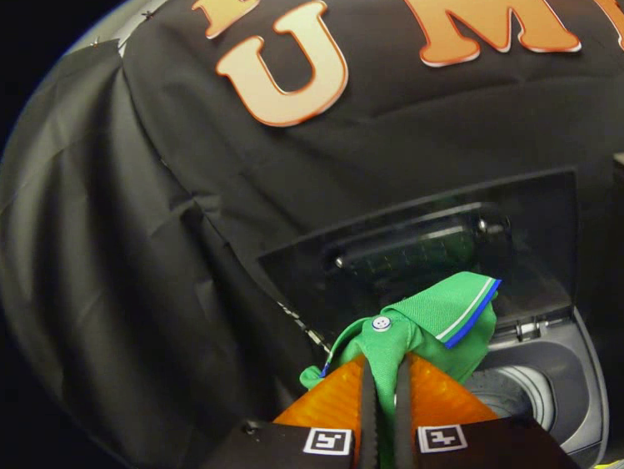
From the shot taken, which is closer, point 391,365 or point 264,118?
point 391,365

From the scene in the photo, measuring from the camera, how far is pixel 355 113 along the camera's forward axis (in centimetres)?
46.9

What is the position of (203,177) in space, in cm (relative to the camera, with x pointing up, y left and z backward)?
(16.7, 29.4, -65.1)

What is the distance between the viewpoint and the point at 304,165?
58.2 cm

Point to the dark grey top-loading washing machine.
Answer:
[577, 402]

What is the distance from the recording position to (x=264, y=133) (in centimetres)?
56.7

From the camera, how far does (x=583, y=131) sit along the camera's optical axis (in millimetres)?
280

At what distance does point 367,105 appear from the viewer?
1.476 feet

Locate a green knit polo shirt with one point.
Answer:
(428, 323)

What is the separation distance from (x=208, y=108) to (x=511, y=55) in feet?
2.193

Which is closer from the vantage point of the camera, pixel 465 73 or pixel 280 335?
pixel 465 73

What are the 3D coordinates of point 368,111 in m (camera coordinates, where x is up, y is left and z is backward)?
(0.271, -0.093, -0.457)

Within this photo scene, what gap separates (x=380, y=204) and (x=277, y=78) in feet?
1.296

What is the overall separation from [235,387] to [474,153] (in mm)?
837

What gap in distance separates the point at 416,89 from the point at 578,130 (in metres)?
0.350

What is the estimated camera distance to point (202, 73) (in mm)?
501

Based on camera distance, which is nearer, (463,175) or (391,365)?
(391,365)

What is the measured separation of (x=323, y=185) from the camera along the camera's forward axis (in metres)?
0.594

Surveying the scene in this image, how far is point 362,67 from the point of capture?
1.310 feet

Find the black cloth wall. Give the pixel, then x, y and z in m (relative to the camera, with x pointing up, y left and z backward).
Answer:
(195,210), at (0.072, 0.319, -0.669)

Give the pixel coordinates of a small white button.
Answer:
[382,323]
